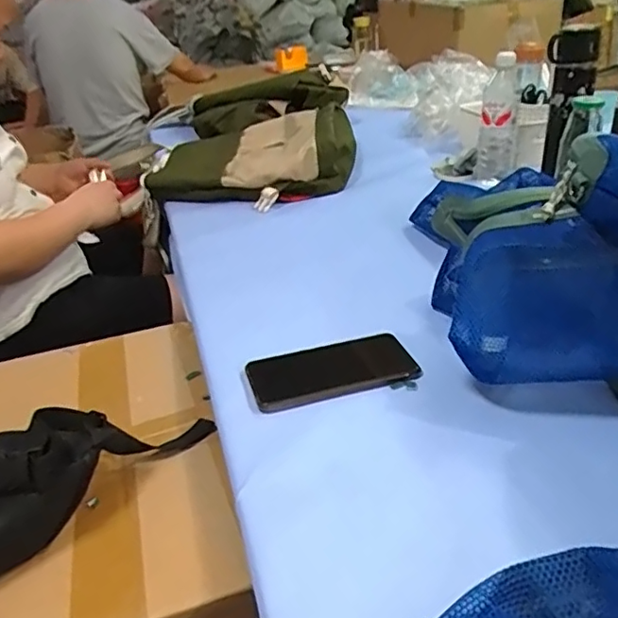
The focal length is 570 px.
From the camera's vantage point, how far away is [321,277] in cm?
79.8

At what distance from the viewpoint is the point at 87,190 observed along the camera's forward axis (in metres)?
1.07

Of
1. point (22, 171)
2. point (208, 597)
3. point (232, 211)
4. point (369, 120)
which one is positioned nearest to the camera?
point (208, 597)

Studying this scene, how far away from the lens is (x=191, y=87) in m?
2.26

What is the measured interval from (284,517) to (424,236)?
57.9cm

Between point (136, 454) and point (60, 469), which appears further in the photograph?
point (136, 454)

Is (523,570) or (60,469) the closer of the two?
(523,570)

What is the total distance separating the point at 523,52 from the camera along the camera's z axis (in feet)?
4.01

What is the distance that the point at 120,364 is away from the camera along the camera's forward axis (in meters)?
0.70

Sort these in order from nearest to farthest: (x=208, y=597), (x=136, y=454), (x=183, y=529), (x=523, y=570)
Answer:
(x=523, y=570) < (x=208, y=597) < (x=183, y=529) < (x=136, y=454)

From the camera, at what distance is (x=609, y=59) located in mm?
2098

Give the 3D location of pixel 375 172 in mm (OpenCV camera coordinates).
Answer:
(132, -271, 1140)

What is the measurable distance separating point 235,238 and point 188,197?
22.4 centimetres

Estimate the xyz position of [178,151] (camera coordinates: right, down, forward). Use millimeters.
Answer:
(-282, -339, 1239)

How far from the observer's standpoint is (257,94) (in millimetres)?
1344

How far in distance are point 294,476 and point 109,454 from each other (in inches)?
8.01

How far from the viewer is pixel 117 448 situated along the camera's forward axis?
20.89 inches

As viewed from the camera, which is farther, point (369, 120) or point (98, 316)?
point (369, 120)

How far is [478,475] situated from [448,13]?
1.88 m

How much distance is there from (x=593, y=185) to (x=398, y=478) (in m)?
0.32

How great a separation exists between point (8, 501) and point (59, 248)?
635 mm

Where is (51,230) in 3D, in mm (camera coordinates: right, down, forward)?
(-433, -133, 965)

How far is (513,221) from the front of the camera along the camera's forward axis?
0.57 metres
